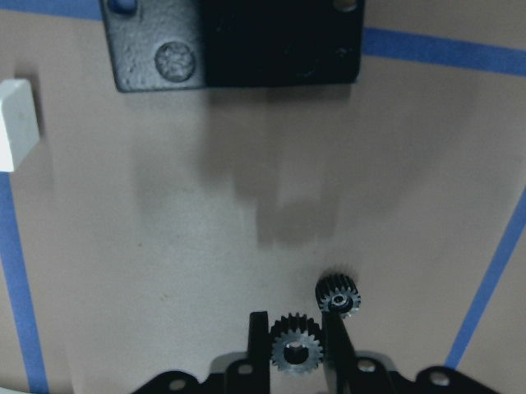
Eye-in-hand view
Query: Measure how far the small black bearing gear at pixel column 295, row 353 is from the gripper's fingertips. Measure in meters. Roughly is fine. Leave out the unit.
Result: 0.01
